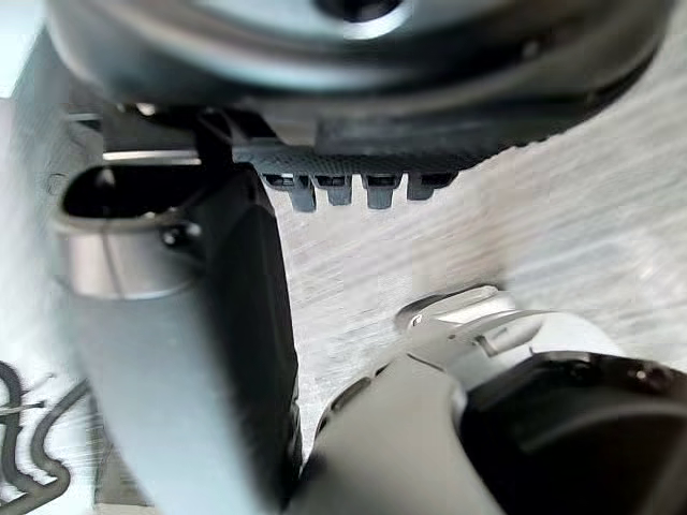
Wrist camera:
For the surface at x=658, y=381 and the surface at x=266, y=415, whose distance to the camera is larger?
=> The surface at x=658, y=381 is further.
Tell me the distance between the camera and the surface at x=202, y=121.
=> 5.8 centimeters.
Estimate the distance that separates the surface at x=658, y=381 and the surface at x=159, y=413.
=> It comes to 15.0 centimeters.
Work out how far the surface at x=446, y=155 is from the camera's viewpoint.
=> Approximately 7.8 centimeters.
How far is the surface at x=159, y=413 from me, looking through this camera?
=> Estimated at 6.3 centimeters.
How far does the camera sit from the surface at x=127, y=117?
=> Its depth is about 5.5 centimeters.
